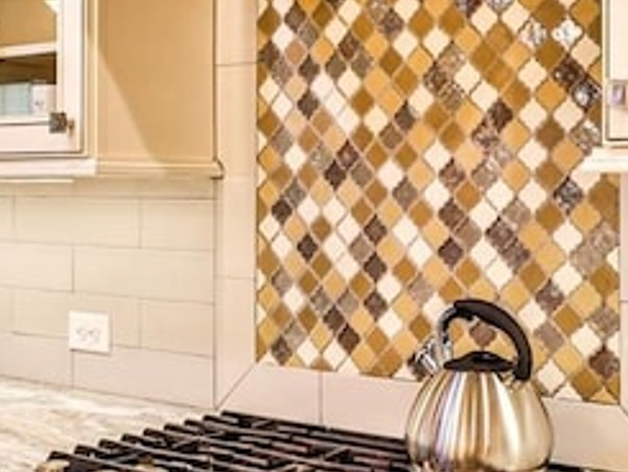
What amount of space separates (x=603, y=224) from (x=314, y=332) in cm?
59

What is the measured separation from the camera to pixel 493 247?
1.79 metres

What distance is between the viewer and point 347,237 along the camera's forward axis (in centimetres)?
197

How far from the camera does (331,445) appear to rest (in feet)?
5.93

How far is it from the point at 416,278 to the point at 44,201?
97 cm

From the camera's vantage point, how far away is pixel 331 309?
6.53 feet

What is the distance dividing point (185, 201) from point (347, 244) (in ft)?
1.30

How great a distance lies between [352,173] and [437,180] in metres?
0.18

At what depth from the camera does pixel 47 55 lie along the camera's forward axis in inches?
79.7

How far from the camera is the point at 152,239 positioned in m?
2.25

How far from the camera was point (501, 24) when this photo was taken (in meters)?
1.77

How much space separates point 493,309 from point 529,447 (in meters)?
0.20

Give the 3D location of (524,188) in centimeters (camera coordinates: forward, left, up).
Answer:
(176, -34, 8)

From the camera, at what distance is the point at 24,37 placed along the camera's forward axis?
2076mm

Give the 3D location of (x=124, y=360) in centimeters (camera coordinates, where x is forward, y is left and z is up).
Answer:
(231, 39, -26)

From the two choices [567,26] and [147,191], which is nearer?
[567,26]

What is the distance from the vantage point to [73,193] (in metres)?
2.40

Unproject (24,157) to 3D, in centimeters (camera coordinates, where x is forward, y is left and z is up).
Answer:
(205, 53, 14)

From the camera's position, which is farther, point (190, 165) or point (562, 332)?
point (190, 165)

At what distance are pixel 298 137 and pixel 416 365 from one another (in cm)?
48
